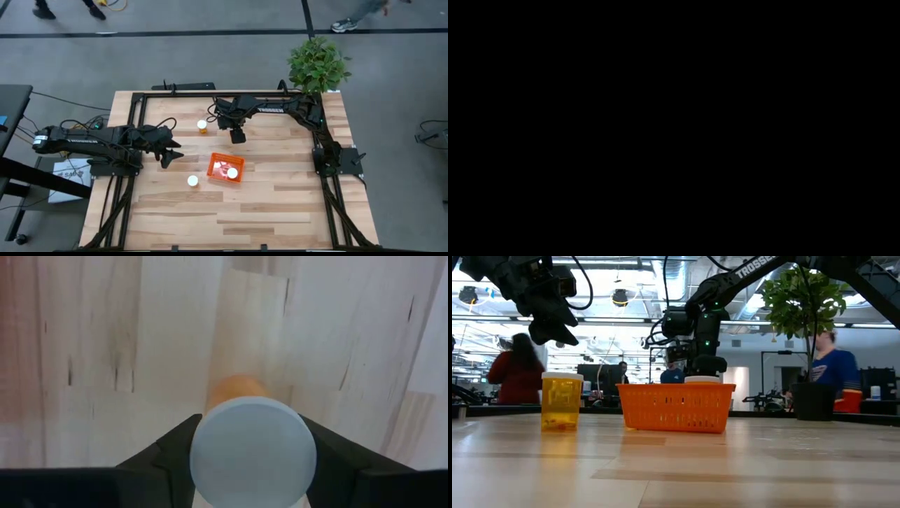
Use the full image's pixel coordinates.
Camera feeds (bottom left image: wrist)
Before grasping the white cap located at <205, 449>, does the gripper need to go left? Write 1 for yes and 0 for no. 1
